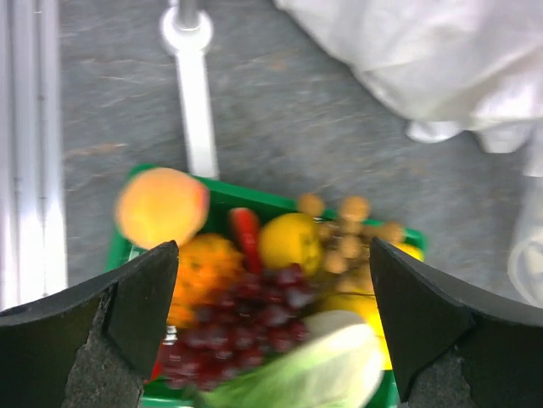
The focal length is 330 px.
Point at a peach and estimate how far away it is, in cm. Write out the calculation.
Pixel: (163, 204)
Endpoints: (115, 208), (208, 208)
Apparent span = 208 − 115 = 93 px
Real span ≈ 8.3 cm
Distance = focal length × real span ÷ apparent span = 330 × 8.3 ÷ 93 = 29.5 cm
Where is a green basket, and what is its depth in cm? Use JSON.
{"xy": [226, 195], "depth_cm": 36.9}
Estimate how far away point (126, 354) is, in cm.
9.8
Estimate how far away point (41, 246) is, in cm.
38.3
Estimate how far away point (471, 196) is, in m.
0.53
